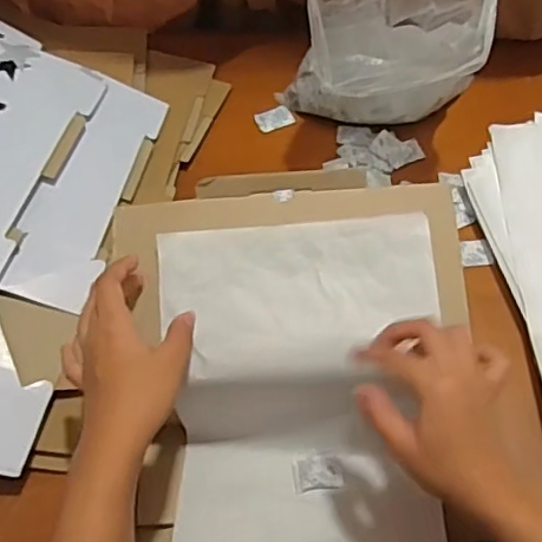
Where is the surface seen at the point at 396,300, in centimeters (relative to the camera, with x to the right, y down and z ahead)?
(9.8, 2.3, 52.0)

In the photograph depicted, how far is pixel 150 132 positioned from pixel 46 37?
193 millimetres

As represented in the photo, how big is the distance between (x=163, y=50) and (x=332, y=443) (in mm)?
515

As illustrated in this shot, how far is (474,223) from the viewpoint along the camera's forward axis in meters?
0.681

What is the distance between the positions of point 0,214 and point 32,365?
0.144m

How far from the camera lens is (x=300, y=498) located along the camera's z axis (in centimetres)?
56.6

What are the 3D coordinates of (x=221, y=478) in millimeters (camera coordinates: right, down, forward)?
(-41, 176, 581)

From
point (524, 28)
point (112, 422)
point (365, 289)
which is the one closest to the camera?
point (112, 422)

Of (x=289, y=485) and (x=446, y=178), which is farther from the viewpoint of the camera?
(x=446, y=178)

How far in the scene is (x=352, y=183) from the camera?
1.801 ft

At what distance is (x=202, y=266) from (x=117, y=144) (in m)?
0.251

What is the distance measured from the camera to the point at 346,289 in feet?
1.722

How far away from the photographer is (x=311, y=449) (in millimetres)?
589

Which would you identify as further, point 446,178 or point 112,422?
point 446,178

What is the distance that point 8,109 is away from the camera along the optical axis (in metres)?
0.683

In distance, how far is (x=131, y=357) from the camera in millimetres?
439

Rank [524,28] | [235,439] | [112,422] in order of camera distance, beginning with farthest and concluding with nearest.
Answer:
[524,28]
[235,439]
[112,422]

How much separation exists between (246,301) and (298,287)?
1.65 inches

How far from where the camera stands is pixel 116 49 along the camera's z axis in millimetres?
803

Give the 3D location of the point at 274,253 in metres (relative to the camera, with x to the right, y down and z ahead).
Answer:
(0.003, -0.014, 0.526)

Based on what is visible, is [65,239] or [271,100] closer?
[65,239]

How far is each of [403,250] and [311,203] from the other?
0.280ft

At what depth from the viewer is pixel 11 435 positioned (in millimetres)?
574
